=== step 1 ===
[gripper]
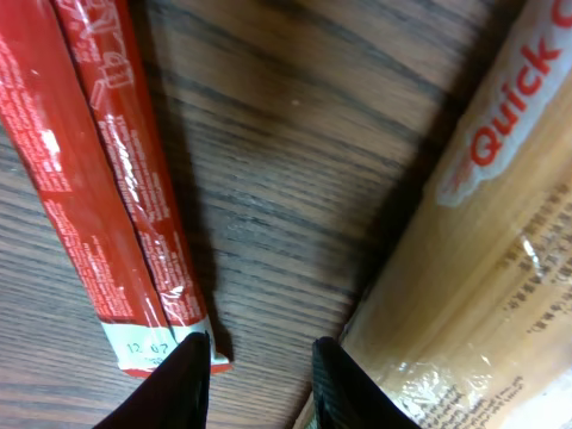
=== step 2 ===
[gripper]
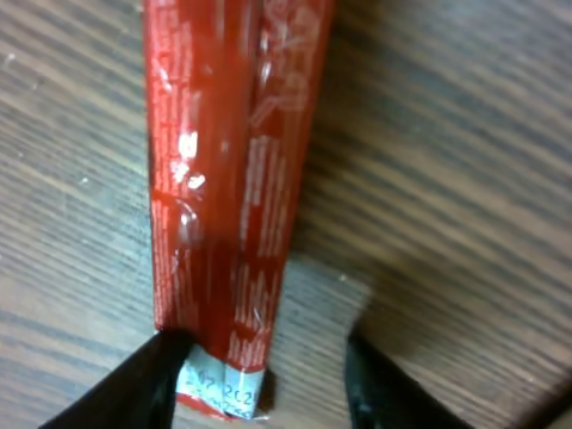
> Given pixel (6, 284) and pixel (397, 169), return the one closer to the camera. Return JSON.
{"answer": "pixel (397, 169)"}
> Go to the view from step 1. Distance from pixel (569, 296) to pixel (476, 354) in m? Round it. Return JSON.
{"answer_m": 0.02}
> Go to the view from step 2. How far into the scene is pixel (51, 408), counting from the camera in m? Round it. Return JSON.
{"answer_m": 0.12}
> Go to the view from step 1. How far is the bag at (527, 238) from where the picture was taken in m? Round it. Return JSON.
{"answer_m": 0.06}
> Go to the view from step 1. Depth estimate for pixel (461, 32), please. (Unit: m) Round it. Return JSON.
{"answer_m": 0.07}
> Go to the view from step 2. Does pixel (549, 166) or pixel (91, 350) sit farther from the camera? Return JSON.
{"answer": "pixel (91, 350)"}
